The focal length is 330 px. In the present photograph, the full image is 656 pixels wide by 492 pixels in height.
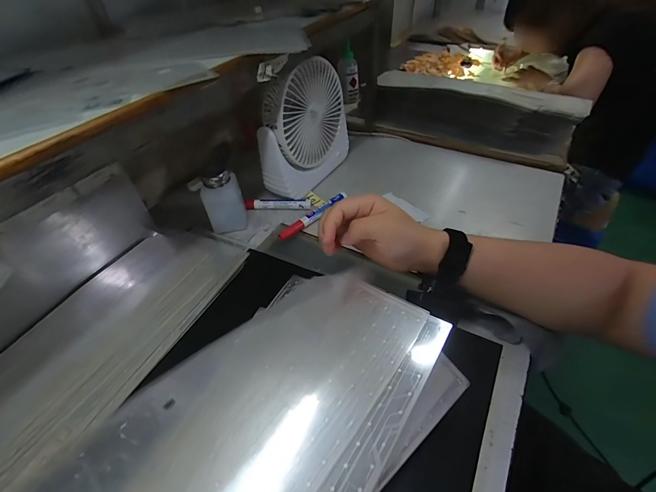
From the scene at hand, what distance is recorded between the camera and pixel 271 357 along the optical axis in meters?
0.320

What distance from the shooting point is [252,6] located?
0.681 metres

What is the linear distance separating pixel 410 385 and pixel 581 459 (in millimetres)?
428

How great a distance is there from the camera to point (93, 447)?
235mm

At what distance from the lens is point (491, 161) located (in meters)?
0.639

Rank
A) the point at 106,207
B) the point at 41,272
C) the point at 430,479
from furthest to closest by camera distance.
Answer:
the point at 106,207 → the point at 41,272 → the point at 430,479

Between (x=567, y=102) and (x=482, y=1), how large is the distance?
5.151 ft

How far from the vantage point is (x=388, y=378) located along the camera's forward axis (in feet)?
1.006

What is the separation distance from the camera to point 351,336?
0.342 m

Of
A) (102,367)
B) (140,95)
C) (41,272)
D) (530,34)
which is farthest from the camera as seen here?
(530,34)

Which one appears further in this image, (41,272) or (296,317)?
(41,272)

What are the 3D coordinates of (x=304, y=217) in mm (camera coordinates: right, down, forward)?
(-37, -45, 528)

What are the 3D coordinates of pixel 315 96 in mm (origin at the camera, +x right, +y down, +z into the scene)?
(-20, -239, 524)

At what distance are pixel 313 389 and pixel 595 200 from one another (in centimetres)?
115.8

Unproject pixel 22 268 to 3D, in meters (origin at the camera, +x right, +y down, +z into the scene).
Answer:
(-0.353, 0.026, 0.382)

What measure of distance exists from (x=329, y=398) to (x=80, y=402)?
257mm

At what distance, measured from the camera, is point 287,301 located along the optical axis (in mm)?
373

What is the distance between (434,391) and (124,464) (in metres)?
0.262

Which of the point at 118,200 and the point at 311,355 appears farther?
the point at 118,200

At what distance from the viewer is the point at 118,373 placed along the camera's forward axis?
355mm

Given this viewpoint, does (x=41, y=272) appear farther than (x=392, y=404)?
Yes

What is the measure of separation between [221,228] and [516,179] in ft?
1.746

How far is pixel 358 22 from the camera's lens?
20.23 inches
